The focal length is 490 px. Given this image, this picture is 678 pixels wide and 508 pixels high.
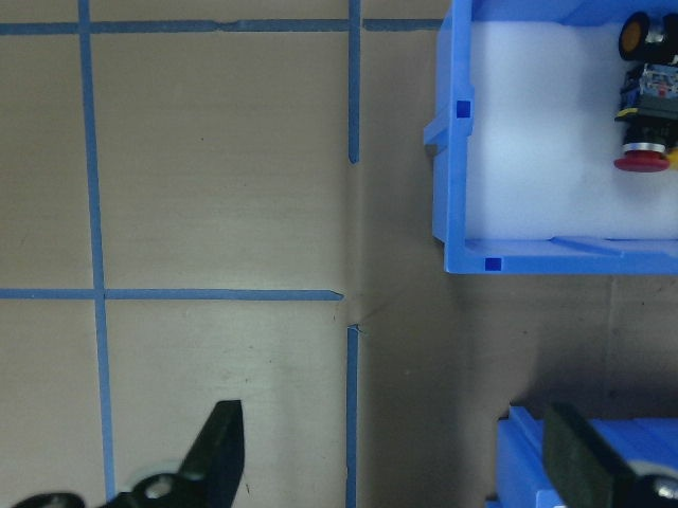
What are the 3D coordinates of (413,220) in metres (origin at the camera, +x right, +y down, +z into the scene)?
(0.065, -0.031, 0.453)

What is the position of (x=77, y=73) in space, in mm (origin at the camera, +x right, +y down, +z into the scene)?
(-243, -166, 447)

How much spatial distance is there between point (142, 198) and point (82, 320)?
0.134 metres

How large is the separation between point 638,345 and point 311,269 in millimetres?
315

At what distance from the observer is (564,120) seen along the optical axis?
17.20 inches

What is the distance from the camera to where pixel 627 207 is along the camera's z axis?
0.444 metres

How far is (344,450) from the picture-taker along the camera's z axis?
481 mm

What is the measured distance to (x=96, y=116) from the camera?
17.78 inches

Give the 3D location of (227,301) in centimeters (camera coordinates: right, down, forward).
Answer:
(-11.1, 4.4, 46.7)

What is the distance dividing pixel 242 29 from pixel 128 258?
23.7 centimetres

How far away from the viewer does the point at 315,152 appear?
449 mm

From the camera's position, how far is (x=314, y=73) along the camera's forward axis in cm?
44.1

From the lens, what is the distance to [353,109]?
1.454ft

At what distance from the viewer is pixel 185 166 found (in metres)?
0.454

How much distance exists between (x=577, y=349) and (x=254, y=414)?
0.315 metres

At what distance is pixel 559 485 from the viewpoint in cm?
12.9

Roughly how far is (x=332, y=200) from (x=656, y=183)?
0.293 m

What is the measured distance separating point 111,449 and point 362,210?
34.5 centimetres
